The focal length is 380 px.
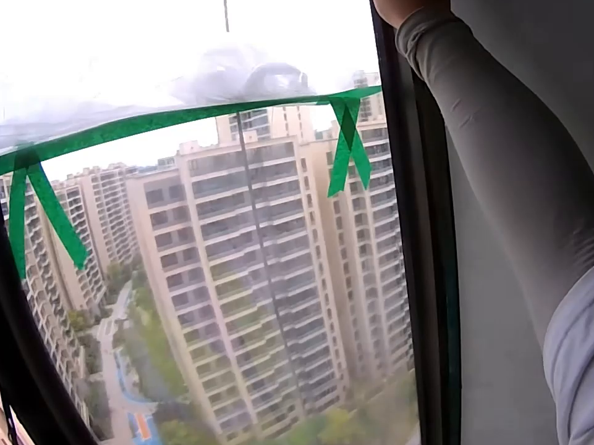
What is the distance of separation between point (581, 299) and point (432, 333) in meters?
0.34

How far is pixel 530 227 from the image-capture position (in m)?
0.21

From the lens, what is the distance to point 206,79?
0.38 m

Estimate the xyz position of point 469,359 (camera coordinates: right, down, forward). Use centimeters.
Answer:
(22.9, 19.4, 46.2)

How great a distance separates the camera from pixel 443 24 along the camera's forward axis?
250mm

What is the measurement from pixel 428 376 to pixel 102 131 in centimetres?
52.2

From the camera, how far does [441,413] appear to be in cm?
50.6

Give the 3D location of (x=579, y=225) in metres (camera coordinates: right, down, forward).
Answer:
(0.163, 0.004, 0.177)

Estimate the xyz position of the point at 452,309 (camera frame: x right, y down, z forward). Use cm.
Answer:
(20.1, 11.9, 46.5)

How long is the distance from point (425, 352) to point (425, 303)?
8.2 centimetres

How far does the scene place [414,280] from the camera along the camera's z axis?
1.573 ft

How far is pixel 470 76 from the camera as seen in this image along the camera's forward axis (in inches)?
9.25

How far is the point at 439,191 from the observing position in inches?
16.78

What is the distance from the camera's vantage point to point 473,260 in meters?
0.42

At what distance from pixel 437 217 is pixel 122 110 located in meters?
0.39

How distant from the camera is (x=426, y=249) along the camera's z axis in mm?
455

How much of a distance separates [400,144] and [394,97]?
5.8 centimetres
